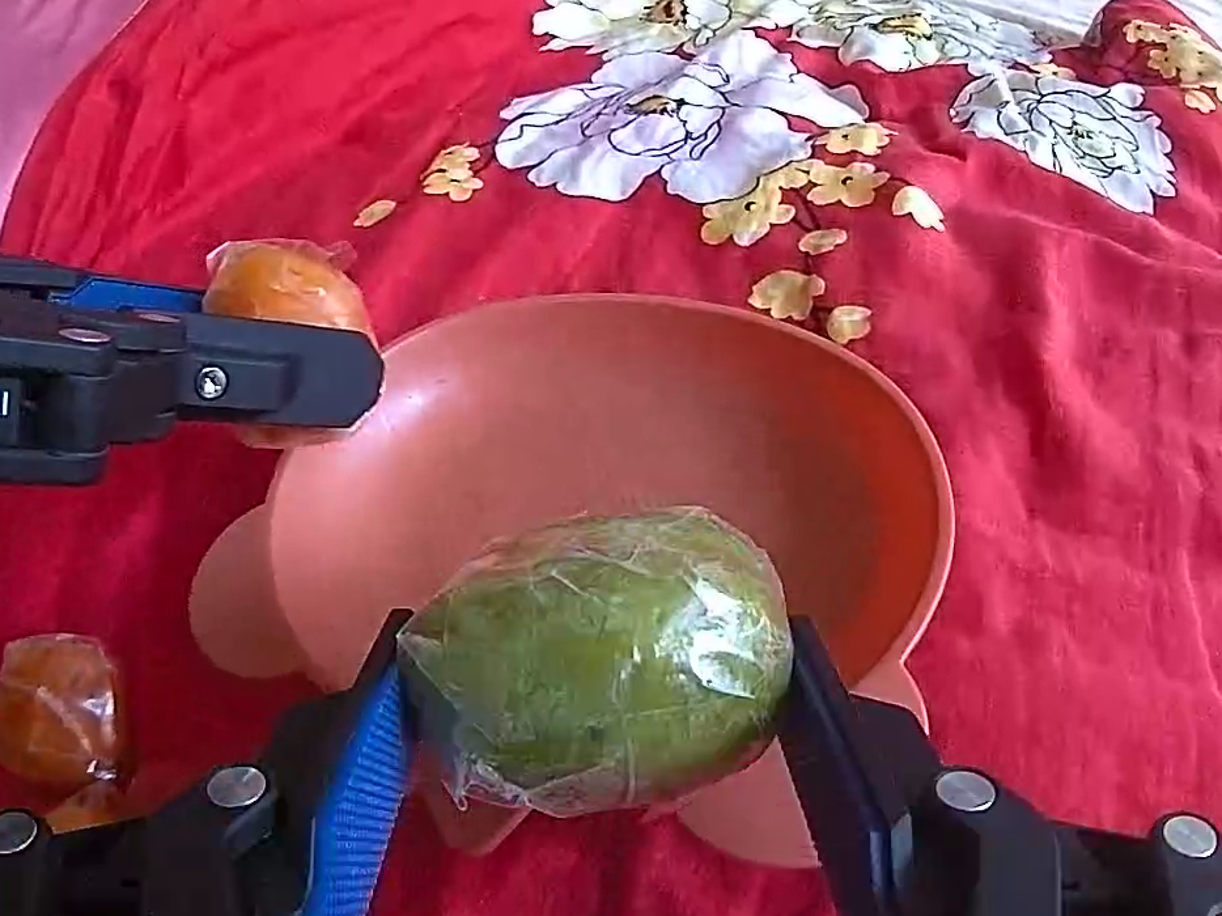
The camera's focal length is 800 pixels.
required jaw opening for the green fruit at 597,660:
51 mm
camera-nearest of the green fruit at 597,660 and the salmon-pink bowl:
the green fruit
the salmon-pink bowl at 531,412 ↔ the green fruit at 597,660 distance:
125 mm
